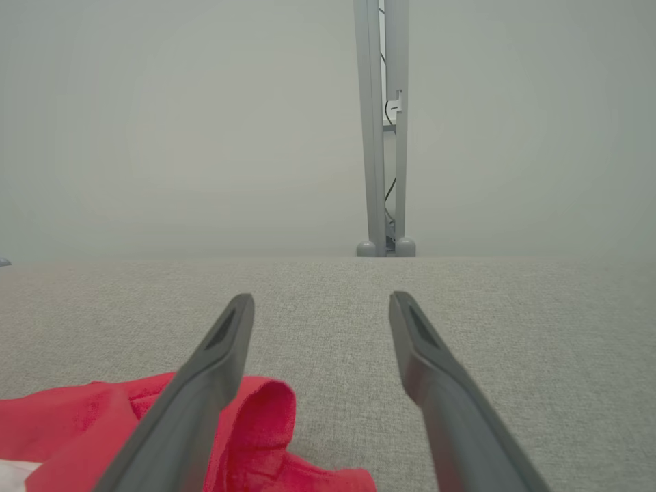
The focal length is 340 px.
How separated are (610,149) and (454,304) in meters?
0.46

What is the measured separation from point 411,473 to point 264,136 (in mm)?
567

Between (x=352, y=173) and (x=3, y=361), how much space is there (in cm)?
53.5

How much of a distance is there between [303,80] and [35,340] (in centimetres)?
50.2

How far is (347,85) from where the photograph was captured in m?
0.56

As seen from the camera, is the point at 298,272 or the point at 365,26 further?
the point at 365,26

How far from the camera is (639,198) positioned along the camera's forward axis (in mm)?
561

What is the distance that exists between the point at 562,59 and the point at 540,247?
30.6cm

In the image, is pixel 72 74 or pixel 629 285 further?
pixel 72 74

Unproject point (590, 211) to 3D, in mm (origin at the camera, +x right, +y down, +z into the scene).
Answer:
(447, -59, 586)

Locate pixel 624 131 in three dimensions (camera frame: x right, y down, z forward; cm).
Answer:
(44.7, -17.3, 52.1)

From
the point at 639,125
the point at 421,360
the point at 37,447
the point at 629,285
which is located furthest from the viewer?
the point at 639,125

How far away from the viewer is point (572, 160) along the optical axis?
55.5 centimetres

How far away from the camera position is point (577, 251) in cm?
62.2

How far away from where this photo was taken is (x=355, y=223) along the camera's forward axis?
2.199 ft

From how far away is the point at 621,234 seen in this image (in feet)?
1.95

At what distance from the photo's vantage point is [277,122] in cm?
60.0

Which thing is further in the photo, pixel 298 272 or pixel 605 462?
pixel 298 272

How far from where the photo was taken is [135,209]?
71.8cm

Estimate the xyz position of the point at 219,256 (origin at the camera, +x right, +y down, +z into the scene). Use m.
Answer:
(-0.244, 0.024, 0.746)

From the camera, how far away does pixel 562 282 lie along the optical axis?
1.011ft

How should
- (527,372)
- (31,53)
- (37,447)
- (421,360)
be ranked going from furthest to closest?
1. (31,53)
2. (527,372)
3. (37,447)
4. (421,360)

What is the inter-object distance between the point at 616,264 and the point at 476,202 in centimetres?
30.3
